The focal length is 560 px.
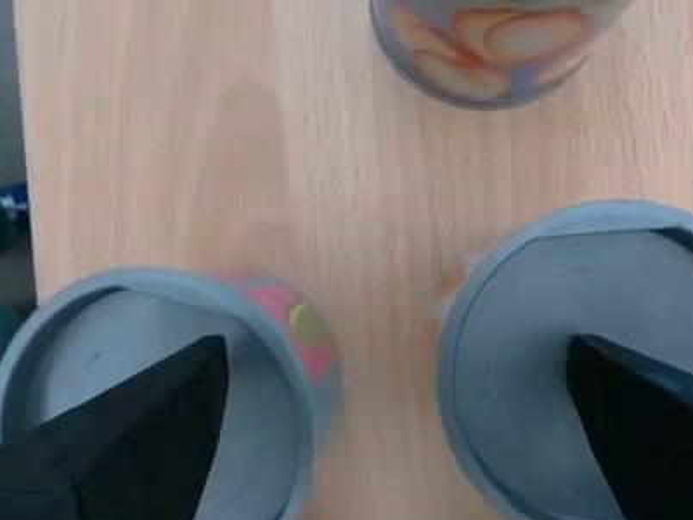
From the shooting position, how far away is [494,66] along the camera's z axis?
12.7cm

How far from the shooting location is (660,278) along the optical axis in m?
0.11

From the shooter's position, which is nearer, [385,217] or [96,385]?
[96,385]

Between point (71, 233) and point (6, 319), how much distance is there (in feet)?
3.42

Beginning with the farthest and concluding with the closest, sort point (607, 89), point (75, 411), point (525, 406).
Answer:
point (607, 89)
point (525, 406)
point (75, 411)

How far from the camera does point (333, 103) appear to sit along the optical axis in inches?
6.37

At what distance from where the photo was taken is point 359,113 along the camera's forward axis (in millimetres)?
161

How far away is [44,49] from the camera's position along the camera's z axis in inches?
6.65

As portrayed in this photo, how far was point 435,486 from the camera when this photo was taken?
159 mm

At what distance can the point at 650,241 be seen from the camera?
11.0 cm

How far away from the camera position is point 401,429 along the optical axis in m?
0.16

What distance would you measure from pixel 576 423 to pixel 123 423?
0.09 metres

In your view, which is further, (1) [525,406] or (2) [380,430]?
(2) [380,430]

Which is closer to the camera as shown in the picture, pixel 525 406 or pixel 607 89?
pixel 525 406

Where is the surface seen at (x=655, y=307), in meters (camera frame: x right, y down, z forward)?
(0.061, 0.009, 0.110)

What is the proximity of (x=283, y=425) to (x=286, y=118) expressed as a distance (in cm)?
8.8

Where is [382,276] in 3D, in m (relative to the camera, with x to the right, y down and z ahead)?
(0.010, 0.005, 0.160)

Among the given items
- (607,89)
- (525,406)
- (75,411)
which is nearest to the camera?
(75,411)

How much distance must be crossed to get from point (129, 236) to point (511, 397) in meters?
0.12

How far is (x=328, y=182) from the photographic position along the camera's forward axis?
0.531 feet

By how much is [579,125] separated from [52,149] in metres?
0.15

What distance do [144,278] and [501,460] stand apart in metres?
0.08

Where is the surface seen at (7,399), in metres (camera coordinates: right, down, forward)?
(-0.068, 0.028, 0.113)
